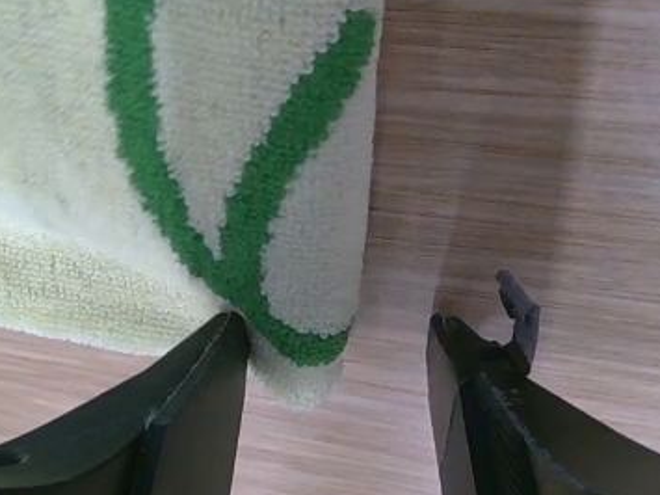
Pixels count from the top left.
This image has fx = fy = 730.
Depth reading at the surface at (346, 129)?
Approx. 11.7 cm
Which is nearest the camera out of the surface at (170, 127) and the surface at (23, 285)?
The surface at (170, 127)
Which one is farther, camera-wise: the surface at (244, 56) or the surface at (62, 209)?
The surface at (62, 209)
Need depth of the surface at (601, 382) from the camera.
Approx. 14.7 cm
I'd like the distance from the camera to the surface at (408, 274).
Approx. 14.5 cm
